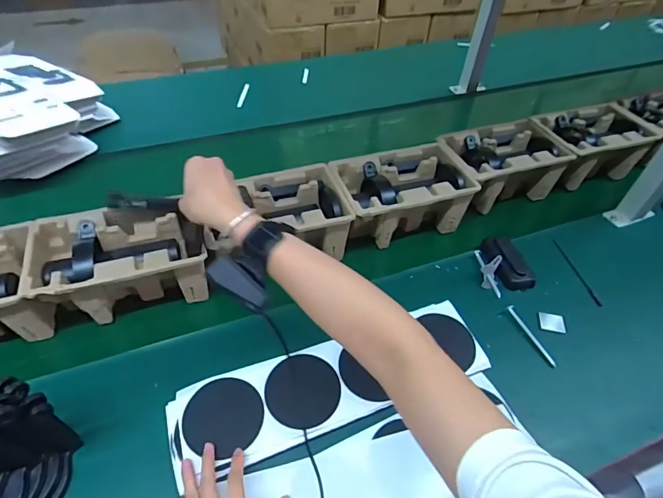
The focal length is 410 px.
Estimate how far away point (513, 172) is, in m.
0.753
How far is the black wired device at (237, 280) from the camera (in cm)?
42.0
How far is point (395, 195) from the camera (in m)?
0.678
